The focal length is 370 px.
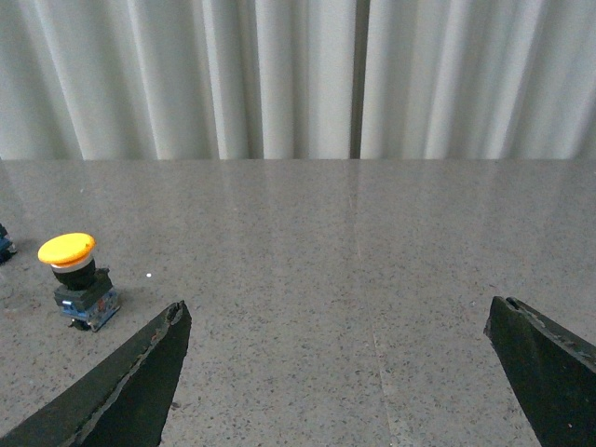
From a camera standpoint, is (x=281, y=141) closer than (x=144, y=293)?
No

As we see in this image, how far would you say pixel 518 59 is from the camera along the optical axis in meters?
0.60

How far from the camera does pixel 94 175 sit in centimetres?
61.8

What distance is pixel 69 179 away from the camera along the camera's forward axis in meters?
0.60

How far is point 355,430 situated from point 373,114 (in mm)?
538

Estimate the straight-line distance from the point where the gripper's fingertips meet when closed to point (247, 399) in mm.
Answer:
188

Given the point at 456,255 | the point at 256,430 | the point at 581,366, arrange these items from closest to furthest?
the point at 581,366 → the point at 256,430 → the point at 456,255

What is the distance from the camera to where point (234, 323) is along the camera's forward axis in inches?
12.55

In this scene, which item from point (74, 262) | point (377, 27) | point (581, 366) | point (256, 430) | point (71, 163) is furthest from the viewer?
point (71, 163)

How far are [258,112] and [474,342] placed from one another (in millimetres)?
523

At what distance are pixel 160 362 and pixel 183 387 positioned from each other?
0.21 meters

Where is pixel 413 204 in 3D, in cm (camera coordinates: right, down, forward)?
(16.0, -3.3, 51.3)

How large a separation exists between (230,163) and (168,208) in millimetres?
179

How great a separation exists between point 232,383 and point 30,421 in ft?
0.73

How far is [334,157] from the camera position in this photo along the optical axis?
69.4 centimetres

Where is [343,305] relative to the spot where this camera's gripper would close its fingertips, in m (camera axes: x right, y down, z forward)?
(0.033, 0.049, 0.237)

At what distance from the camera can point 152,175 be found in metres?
0.61

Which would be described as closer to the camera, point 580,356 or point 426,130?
point 580,356

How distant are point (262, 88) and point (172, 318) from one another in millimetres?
604

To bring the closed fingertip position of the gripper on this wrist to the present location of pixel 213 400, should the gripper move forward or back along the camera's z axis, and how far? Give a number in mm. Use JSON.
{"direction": "forward", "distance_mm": 155}

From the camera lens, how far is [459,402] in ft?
0.83

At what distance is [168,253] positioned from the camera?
0.41 metres

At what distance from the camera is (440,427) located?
0.24 m

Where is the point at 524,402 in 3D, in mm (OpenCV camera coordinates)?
(54, 42, 87)

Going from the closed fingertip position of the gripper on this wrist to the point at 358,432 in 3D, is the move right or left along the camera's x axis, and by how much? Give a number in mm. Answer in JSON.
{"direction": "right", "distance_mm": 31}

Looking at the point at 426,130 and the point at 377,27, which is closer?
the point at 377,27

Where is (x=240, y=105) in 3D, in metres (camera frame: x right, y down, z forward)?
(-0.103, -0.219, 0.663)
